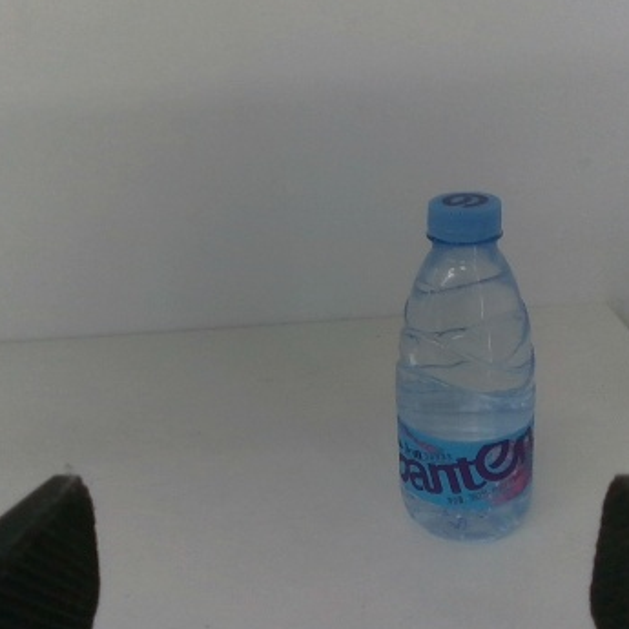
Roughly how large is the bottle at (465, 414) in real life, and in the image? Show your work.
Real span ~ 16.7 cm
Edges: (465, 194), (465, 538)
Span in the image = 538 - 194 = 344 px
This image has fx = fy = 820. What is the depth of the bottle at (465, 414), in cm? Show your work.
Distance = focal length * real span / span in the image = 820 * 16.7 / 344 = 39.8 cm
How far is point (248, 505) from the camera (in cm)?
44.9
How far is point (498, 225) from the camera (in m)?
0.354
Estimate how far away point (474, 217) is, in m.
0.345
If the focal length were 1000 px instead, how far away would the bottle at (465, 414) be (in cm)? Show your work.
Distance = focal length * real span / span in the image = 1000 * 16.7 / 344 = 48.5 cm
